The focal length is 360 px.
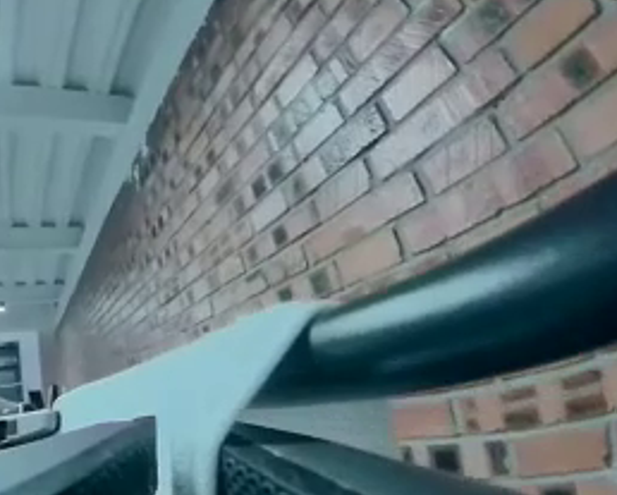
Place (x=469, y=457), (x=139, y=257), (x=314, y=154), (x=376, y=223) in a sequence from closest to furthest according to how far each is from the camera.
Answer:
(x=469, y=457)
(x=376, y=223)
(x=314, y=154)
(x=139, y=257)

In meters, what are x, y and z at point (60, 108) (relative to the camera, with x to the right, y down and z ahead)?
(-1.055, -0.647, 1.285)

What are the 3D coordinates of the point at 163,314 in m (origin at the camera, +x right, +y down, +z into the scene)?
(-0.477, 0.234, 1.148)

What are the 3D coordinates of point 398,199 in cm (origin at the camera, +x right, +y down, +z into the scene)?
(13.0, -6.7, 54.6)

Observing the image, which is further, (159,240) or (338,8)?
(159,240)

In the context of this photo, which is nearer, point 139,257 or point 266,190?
point 266,190

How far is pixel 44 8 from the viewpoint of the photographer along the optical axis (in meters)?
0.943

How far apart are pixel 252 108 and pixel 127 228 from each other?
0.943 m

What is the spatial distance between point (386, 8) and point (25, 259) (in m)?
3.404

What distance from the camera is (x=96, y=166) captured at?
1909 mm

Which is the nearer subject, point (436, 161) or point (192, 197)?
point (436, 161)

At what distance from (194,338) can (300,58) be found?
0.774m

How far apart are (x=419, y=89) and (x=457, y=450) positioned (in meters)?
0.481

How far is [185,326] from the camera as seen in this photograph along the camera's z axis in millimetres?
1033

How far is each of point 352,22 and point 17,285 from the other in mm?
4095

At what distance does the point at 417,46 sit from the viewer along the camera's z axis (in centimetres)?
50.2

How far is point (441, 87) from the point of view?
0.487 metres

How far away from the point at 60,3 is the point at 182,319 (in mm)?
1255

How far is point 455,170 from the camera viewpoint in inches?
19.08

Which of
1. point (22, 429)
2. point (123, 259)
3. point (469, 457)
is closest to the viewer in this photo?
point (22, 429)

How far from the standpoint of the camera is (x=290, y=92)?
68.7 cm

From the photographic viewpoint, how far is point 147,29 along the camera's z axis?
1.261 m

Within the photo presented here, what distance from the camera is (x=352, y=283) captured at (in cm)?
60.6
